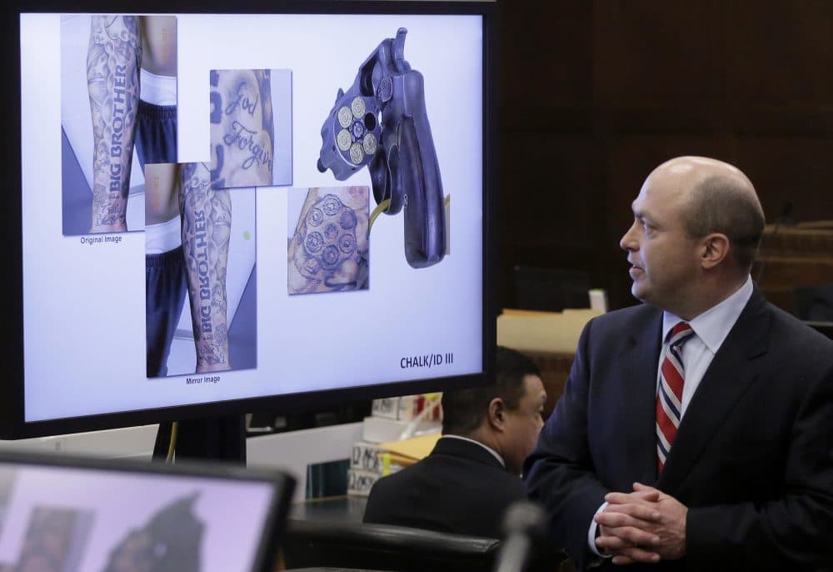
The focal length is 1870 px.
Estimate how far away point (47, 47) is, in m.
2.819
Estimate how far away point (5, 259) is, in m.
2.797
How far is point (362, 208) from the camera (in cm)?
317.2
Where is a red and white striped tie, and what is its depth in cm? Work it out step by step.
Location: (670, 392)
Opposite edges: (660, 470), (680, 322)
Span in the image = sqrt((680 - 660)^2 + (470 - 322)^2) = 149 px
Real span ≈ 32.4 cm
Distance = focal length * real span / span in the image = 1870 * 32.4 / 149 = 406.6 cm
